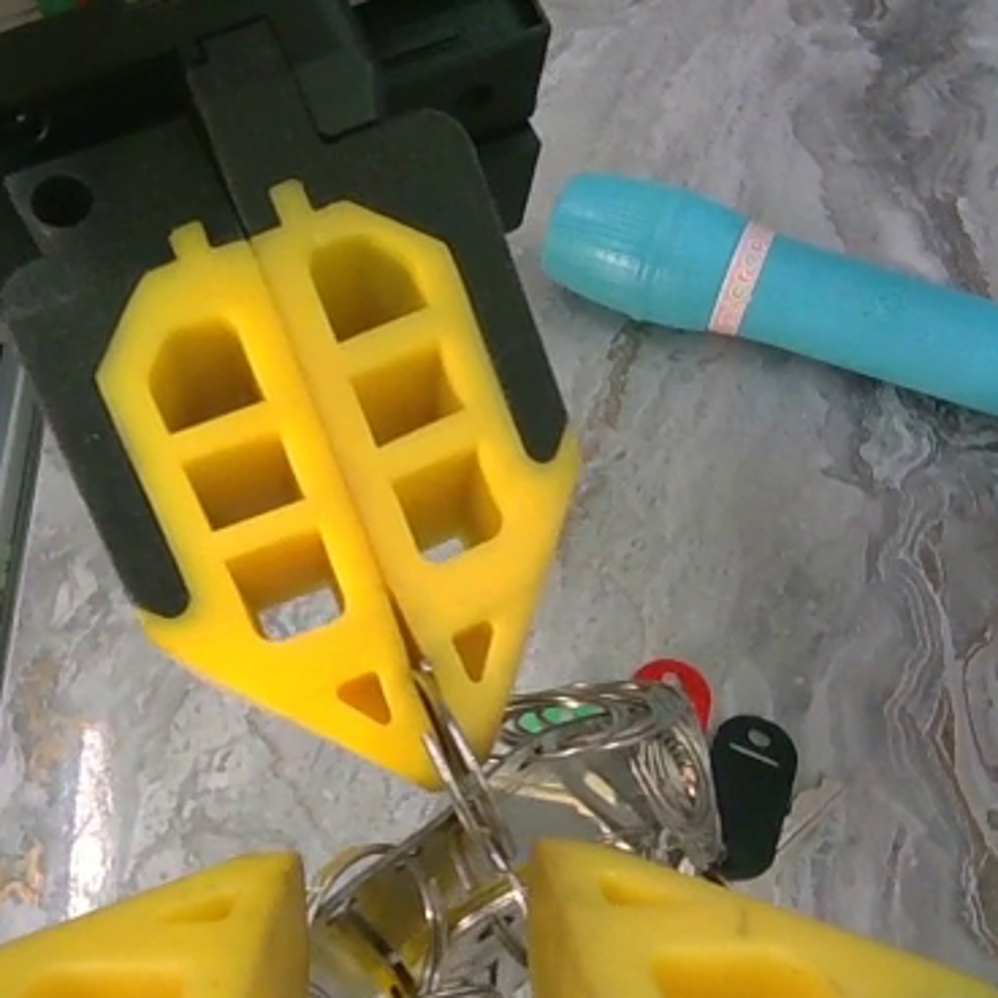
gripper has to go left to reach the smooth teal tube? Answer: No.
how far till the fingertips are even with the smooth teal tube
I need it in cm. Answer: 27cm.
